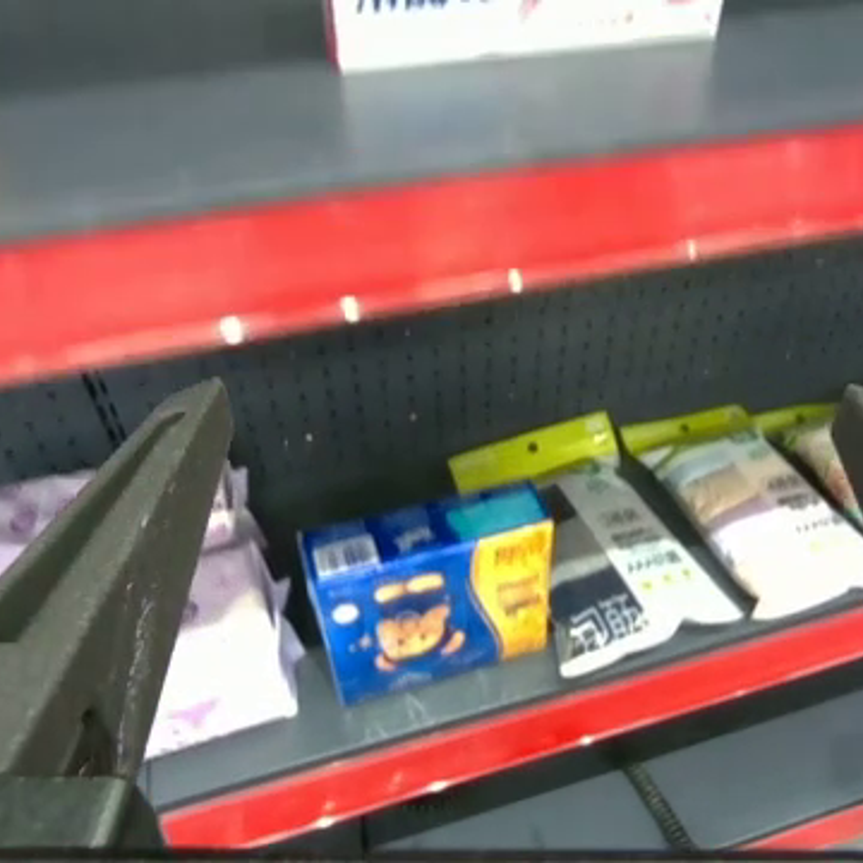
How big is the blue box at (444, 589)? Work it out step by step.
Actual size ~ 15.6 cm
Opposite edges: (320, 619), (549, 565)
Apparent size = sqrt((549 - 320)**2 + (619 - 565)**2) = 235 px
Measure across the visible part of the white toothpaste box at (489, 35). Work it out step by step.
Actual size ~ 18.6 cm
Opposite edges: (332, 35), (713, 35)
Apparent size = 713 - 332 = 381 px
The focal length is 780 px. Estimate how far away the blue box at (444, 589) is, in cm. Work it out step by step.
Distance = focal length * actual size / apparent size = 780 * 15.6 / 235 = 51.8 cm
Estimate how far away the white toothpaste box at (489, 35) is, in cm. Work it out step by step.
Distance = focal length * actual size / apparent size = 780 * 18.6 / 381 = 38.1 cm
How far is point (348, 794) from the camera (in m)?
0.556
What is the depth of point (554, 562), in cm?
62.6
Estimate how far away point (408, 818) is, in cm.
89.0
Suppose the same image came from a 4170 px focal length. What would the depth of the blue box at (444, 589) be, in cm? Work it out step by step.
Distance = focal length * actual size / apparent size = 4170 * 15.6 / 235 = 276.8 cm
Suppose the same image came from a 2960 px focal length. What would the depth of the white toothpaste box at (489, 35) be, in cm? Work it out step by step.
Distance = focal length * actual size / apparent size = 2960 * 18.6 / 381 = 144.5 cm
